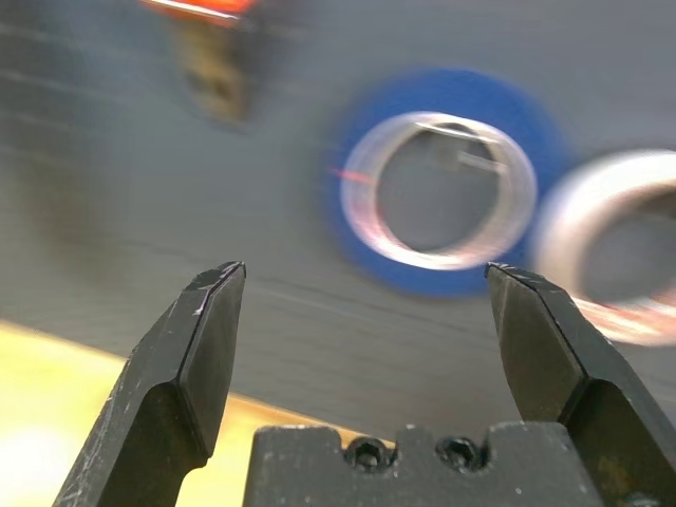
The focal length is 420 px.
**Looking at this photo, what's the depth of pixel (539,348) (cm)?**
Pixel (539,348) appears at a camera distance of 9.6 cm.

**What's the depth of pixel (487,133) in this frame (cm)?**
Pixel (487,133) lies at roughly 19.1 cm from the camera.

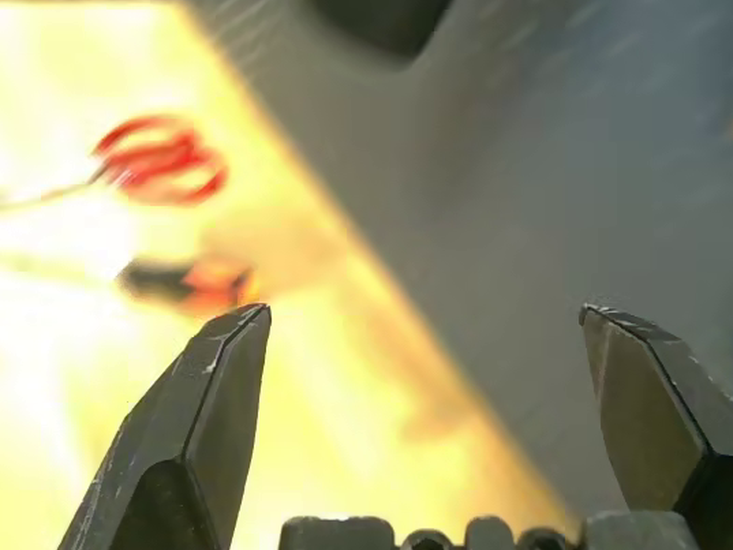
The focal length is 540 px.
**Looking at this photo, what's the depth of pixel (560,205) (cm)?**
Pixel (560,205) appears at a camera distance of 29.0 cm.

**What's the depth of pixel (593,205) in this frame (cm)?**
Pixel (593,205) lies at roughly 27.4 cm from the camera.

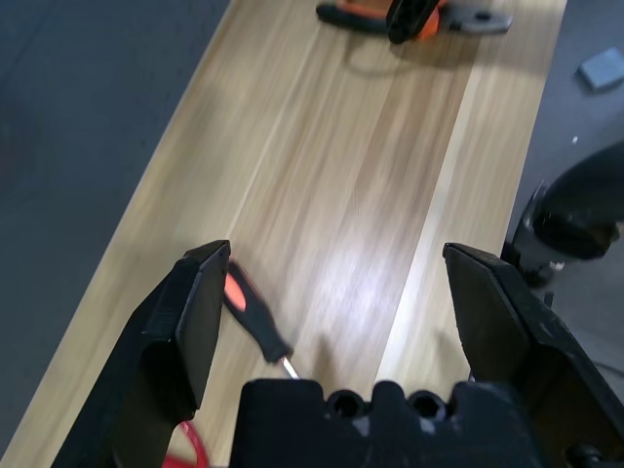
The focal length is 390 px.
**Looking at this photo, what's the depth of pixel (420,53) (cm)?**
Pixel (420,53) appears at a camera distance of 31.2 cm.

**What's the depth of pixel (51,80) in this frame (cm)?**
Pixel (51,80) lies at roughly 23.7 cm from the camera.

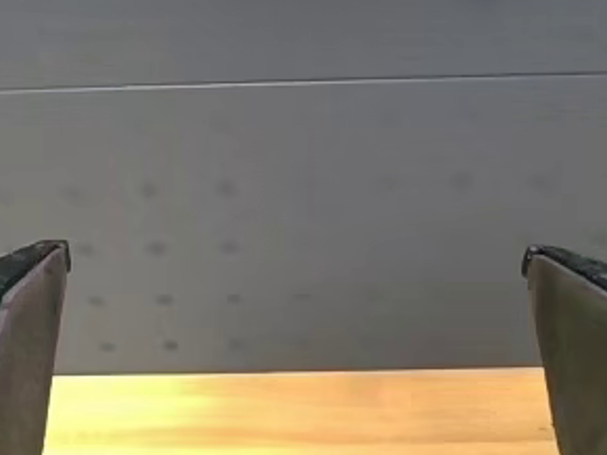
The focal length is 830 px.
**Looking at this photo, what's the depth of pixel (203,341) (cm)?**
Pixel (203,341) appears at a camera distance of 29.6 cm.

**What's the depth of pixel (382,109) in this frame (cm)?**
Pixel (382,109) lies at roughly 23.6 cm from the camera.

